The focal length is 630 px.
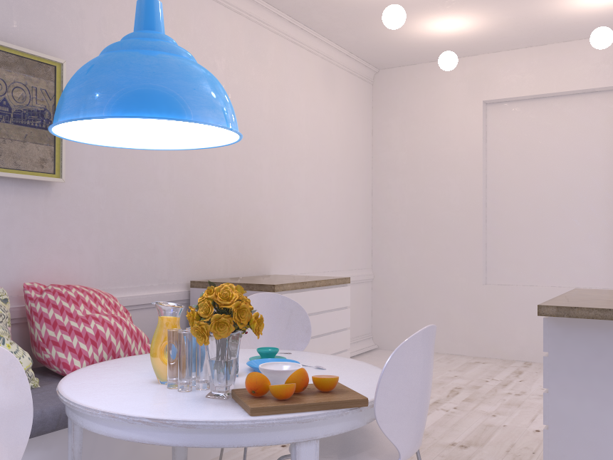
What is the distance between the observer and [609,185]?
5750 millimetres

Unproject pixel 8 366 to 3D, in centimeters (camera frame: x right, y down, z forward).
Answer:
(-79, 36, 165)

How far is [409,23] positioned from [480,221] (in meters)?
2.02

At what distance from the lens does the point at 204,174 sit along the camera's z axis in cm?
429

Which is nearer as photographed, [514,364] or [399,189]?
[514,364]

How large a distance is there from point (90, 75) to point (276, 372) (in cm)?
106

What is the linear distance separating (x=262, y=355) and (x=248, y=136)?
103 inches

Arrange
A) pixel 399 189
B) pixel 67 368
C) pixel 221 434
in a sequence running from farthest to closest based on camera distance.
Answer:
pixel 399 189 > pixel 67 368 > pixel 221 434

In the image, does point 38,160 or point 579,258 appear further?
point 579,258

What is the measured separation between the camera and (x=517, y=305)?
598 centimetres

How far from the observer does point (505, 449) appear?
3381 millimetres

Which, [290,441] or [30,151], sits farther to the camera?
[30,151]

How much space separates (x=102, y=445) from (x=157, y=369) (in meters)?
0.75

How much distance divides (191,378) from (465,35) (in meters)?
4.65

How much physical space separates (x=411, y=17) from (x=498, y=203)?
2068 mm

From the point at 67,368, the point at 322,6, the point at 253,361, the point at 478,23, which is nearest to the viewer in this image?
the point at 253,361

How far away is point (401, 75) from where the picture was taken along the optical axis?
660 centimetres

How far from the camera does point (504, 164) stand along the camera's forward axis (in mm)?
6202

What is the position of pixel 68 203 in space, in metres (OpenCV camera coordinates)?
(-1.26, -0.14, 3.30)

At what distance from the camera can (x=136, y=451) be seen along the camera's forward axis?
270 centimetres

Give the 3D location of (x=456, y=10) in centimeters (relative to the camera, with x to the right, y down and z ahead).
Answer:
(118, -173, 503)

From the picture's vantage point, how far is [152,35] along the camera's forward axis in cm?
182

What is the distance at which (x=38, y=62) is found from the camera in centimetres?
308
